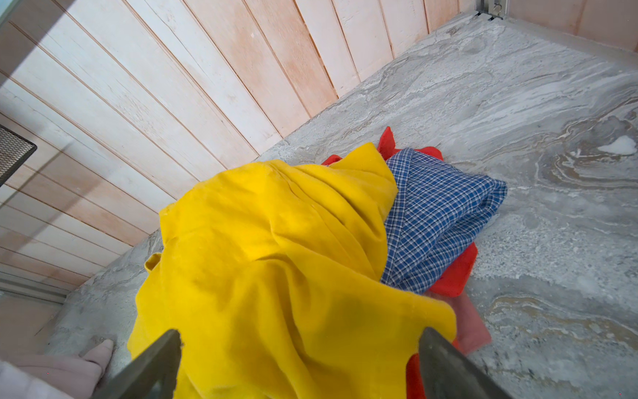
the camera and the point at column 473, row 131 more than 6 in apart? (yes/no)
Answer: Yes
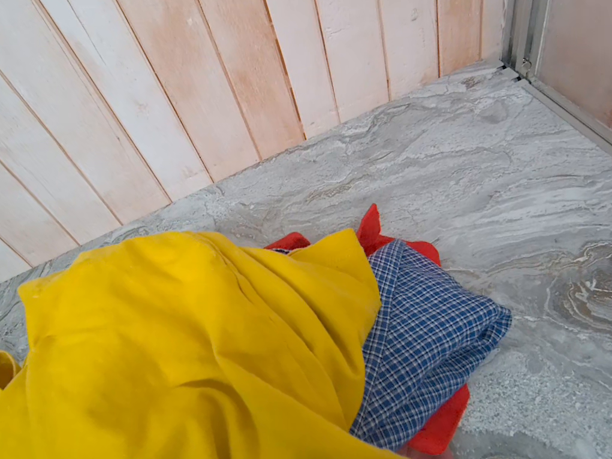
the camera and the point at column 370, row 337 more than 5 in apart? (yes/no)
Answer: Yes
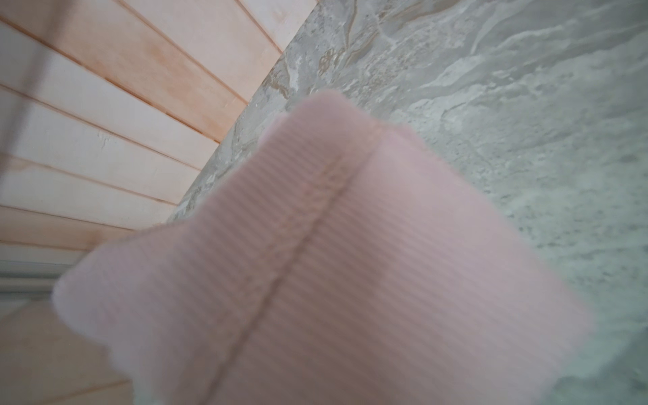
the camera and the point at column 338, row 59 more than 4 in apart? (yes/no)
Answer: Yes
